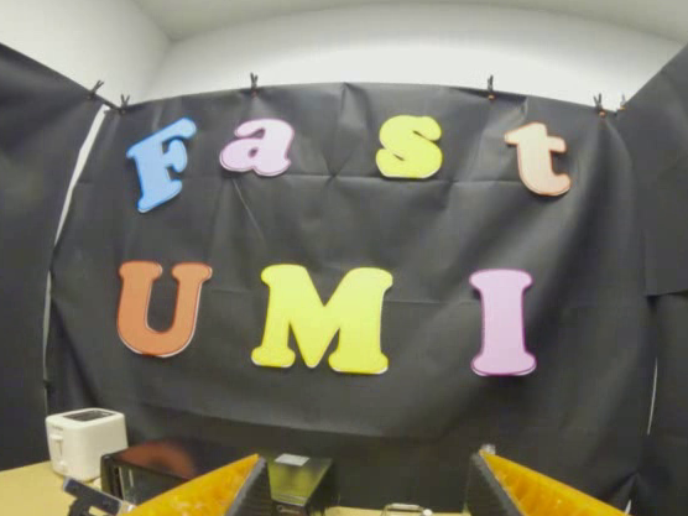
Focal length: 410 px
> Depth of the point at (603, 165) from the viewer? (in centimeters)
I'd estimate 108.5 centimeters.
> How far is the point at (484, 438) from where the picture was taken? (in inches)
Its depth is about 32.8 inches.
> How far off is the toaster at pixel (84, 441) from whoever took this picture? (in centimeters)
I'd say 65.9 centimeters.
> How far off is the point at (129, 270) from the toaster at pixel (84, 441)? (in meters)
About 0.623 meters apart.
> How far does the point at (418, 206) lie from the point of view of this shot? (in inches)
About 44.1 inches from the camera.
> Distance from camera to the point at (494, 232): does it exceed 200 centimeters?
no
